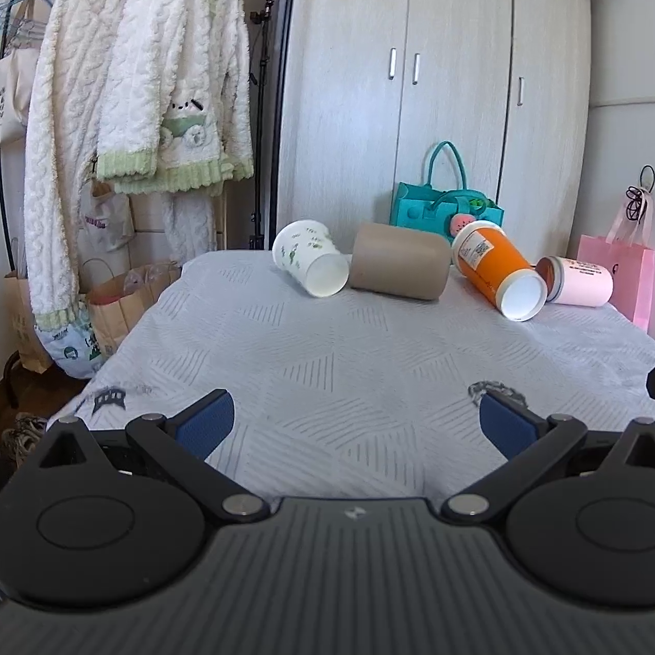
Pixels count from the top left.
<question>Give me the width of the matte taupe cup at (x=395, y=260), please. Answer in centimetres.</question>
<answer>7.2 cm</answer>
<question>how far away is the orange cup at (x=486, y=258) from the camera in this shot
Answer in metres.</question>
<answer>0.424 m</answer>
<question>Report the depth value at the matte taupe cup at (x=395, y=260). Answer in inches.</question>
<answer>15.5 in</answer>
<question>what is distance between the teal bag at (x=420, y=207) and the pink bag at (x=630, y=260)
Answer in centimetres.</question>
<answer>59.7 cm</answer>
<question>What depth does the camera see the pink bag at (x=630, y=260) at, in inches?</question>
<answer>32.9 in</answer>
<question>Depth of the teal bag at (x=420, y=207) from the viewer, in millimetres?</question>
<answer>917 mm</answer>
